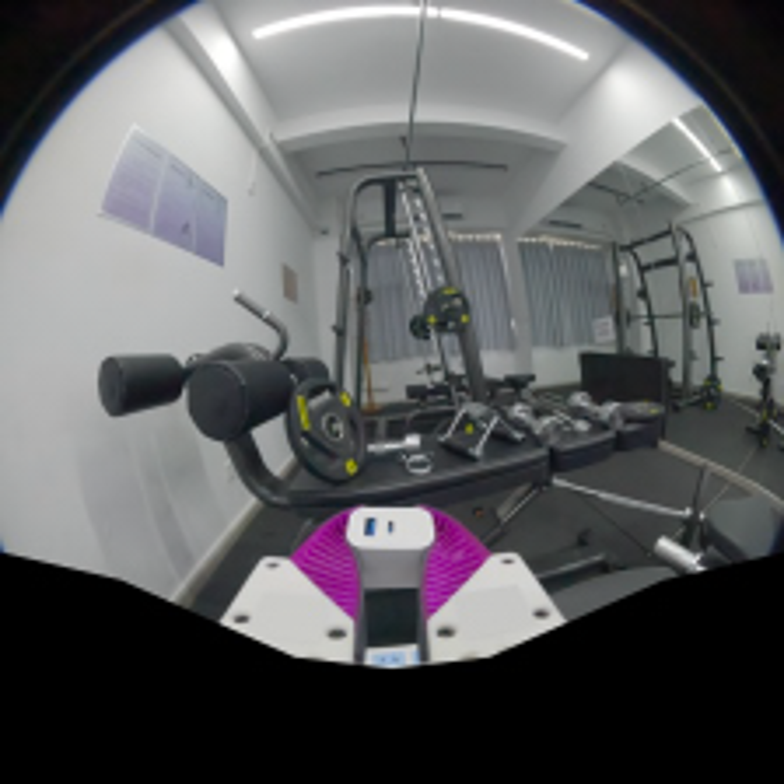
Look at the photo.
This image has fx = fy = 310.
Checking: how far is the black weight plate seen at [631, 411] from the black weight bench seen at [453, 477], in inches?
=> 25.0 inches.
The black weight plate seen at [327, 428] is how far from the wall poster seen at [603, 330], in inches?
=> 106.9 inches.
